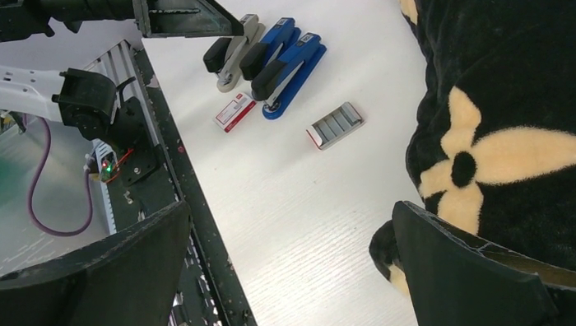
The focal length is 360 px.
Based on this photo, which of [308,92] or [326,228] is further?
[308,92]

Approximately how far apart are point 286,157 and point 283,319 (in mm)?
216

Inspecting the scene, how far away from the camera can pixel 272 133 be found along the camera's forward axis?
54.3 centimetres

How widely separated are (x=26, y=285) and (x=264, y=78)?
47.6 cm

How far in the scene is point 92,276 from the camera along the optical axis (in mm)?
79

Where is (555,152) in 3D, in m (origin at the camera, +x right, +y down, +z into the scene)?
(0.168, -0.006, 0.217)

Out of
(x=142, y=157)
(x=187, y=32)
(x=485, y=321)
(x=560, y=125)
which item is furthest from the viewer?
(x=142, y=157)

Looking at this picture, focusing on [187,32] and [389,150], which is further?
[389,150]

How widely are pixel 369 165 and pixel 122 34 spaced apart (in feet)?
2.227

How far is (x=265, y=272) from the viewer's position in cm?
44.8

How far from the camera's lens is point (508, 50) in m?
0.262

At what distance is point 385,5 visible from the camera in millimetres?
575

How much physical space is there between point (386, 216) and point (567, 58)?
0.800 feet

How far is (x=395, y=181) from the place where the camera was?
1.434 feet

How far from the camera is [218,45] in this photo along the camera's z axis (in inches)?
23.18

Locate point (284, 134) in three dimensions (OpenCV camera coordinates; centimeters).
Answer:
(-0.5, -4.2, 53.5)

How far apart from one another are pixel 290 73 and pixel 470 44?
283mm

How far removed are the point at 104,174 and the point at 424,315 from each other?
2.051 feet

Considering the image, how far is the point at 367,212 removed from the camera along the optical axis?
0.433 meters

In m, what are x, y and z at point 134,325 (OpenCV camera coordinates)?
(-0.043, 0.045, 0.098)

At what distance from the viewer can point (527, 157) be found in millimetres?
230

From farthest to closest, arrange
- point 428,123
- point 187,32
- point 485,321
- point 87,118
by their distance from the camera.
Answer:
point 87,118
point 428,123
point 187,32
point 485,321

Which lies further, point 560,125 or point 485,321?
point 560,125
